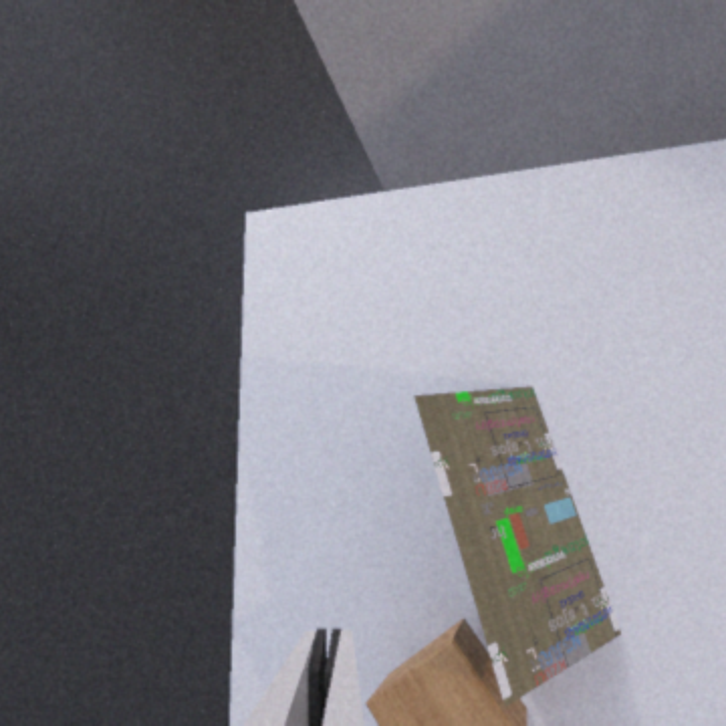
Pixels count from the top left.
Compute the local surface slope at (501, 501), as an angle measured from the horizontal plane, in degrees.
52 degrees
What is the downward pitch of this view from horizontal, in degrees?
70 degrees
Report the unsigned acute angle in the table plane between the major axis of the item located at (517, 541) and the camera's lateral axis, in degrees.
75 degrees
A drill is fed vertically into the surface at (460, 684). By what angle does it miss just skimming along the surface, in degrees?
90 degrees
